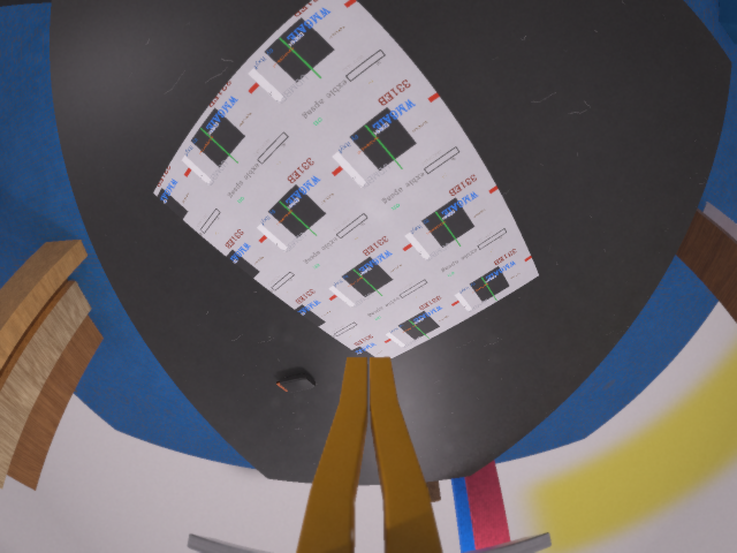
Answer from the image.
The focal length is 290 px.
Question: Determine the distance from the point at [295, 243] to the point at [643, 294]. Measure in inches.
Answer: Roughly 18.3 in

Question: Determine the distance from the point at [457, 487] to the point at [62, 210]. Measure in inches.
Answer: Roughly 131.4 in

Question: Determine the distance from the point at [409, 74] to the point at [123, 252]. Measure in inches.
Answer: Roughly 12.1 in

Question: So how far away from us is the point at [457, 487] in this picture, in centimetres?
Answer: Roughly 184.6 cm

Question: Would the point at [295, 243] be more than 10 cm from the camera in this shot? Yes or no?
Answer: Yes

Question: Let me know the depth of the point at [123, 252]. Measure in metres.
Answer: Roughly 0.221 m

